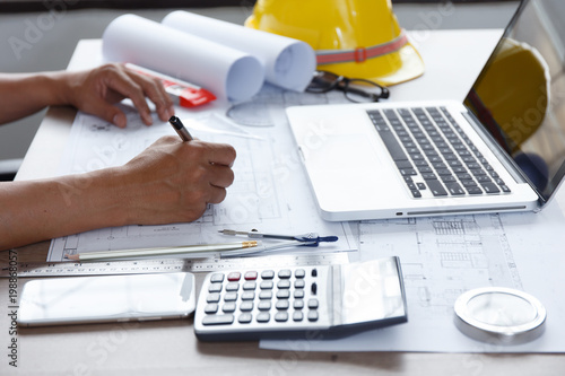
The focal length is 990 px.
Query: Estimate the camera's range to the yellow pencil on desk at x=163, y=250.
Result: I'd estimate 941 millimeters.
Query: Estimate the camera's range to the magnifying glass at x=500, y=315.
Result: I'd estimate 846 millimeters.
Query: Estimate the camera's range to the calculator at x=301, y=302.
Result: I'd estimate 846 millimeters.
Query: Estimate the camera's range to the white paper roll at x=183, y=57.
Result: I'd estimate 1298 millimeters.
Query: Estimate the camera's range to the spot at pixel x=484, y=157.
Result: I'd estimate 1061 millimeters.
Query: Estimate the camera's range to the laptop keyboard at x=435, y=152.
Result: I'd estimate 1073 millimeters.
